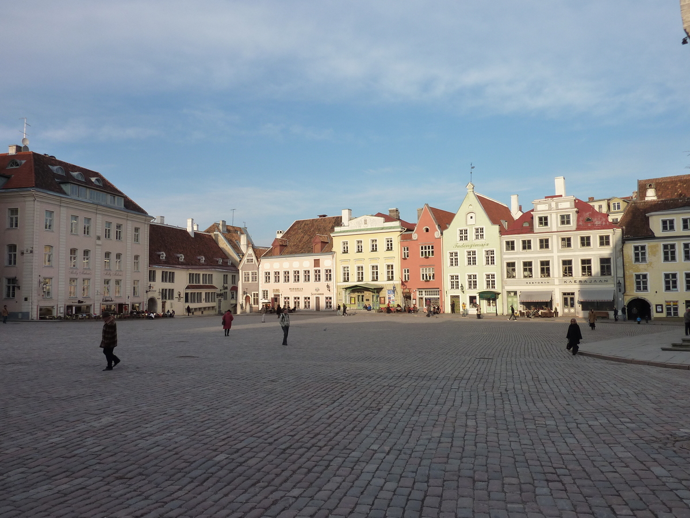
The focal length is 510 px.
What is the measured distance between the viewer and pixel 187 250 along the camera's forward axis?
7006 centimetres

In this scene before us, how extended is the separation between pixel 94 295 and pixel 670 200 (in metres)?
55.8

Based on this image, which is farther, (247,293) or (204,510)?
(247,293)

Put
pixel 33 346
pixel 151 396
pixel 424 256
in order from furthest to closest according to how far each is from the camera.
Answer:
pixel 424 256
pixel 33 346
pixel 151 396

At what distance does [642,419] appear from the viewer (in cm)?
861

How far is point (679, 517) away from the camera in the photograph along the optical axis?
4926 millimetres

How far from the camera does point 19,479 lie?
20.0 ft

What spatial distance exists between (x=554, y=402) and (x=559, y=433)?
2362 mm

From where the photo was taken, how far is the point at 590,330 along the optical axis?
106 ft

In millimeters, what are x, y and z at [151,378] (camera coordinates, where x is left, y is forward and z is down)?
(5058, 13320, 3119)

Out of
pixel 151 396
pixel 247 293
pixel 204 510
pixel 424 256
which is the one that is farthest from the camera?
pixel 247 293

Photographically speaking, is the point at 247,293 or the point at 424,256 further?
the point at 247,293

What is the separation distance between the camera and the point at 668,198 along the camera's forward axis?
158ft

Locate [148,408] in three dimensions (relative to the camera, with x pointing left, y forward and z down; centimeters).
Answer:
(375, 973, 286)

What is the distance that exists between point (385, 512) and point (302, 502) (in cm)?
89

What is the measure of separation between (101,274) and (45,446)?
50.0 meters

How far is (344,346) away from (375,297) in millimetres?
41204

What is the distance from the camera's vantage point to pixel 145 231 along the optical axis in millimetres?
59656

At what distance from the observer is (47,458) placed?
22.5 ft

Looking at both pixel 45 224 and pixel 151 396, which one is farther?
pixel 45 224

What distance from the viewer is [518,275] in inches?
2084

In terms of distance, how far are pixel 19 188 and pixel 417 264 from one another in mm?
41201

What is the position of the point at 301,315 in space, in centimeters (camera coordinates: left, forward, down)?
(508, 5959, 656)
